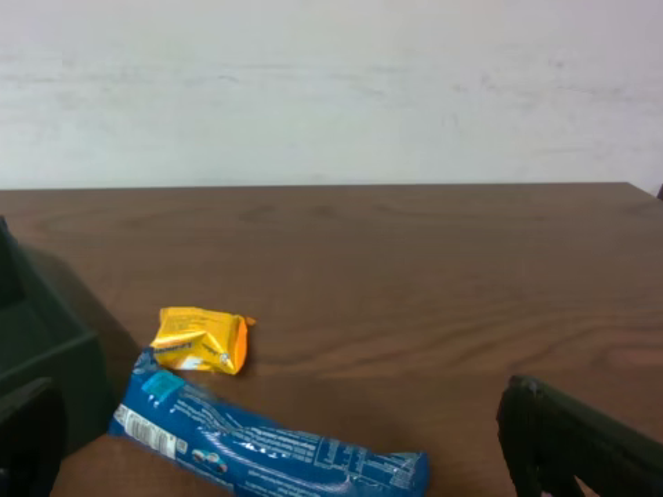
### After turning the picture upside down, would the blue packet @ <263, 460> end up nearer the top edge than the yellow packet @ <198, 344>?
Yes.

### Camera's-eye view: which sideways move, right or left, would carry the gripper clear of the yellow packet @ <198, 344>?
Right.

